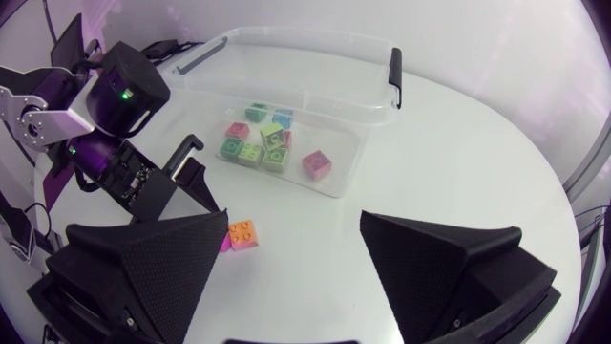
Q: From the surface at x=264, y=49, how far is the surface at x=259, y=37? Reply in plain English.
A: It comes to 23 mm.
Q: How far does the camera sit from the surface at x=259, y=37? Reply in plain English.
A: I'd say 324 mm.
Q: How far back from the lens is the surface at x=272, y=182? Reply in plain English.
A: Estimated at 331 mm.
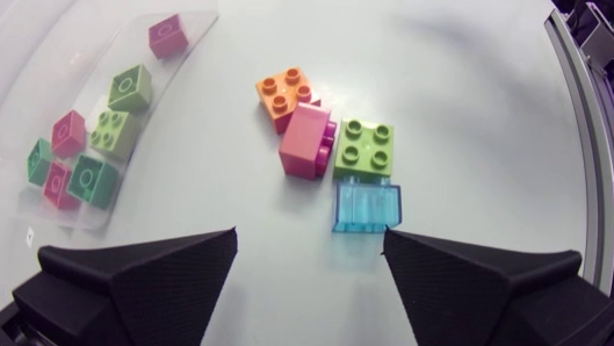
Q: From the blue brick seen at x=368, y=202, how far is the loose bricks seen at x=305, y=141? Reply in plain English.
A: It comes to 46 mm.
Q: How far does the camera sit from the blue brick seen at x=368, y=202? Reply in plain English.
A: I'd say 135 mm.
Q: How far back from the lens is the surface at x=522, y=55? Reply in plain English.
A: Estimated at 198 mm.
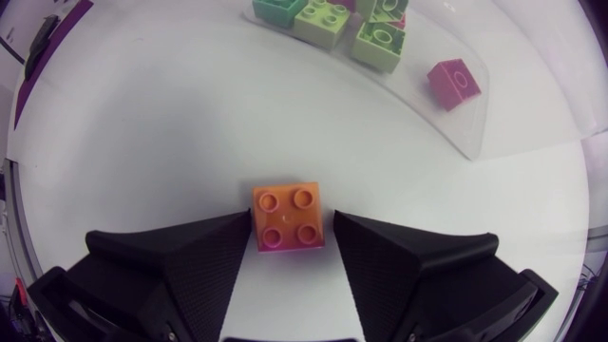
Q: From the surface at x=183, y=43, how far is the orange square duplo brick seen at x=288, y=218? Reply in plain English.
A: It comes to 166 mm.
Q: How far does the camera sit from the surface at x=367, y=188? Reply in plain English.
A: I'd say 120 mm.
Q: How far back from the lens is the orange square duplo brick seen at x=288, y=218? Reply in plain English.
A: Estimated at 96 mm.
